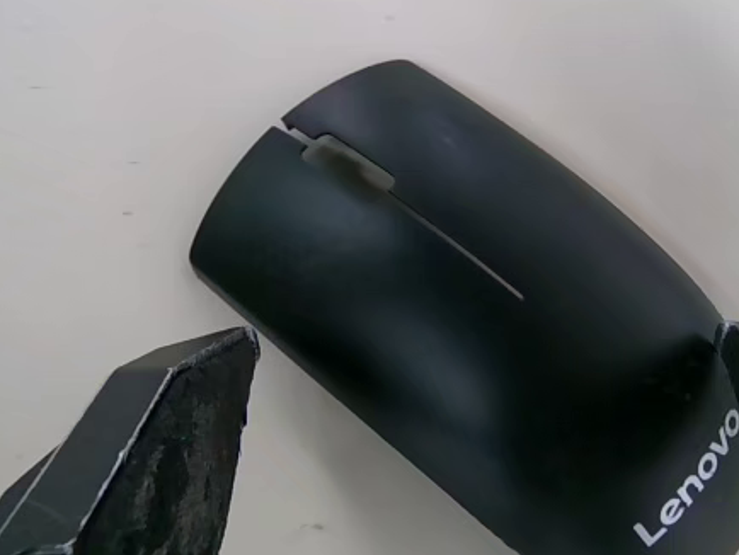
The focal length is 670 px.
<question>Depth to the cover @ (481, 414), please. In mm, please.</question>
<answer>I'd say 99 millimeters.</answer>
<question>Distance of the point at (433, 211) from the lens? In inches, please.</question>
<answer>4.3 inches.</answer>
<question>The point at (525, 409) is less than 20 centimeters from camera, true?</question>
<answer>Yes</answer>
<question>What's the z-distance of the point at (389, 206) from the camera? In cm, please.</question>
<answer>Estimated at 10.9 centimeters.</answer>
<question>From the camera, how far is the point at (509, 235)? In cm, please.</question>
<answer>Close to 10.8 centimeters.</answer>
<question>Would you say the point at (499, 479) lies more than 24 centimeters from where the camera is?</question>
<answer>No</answer>
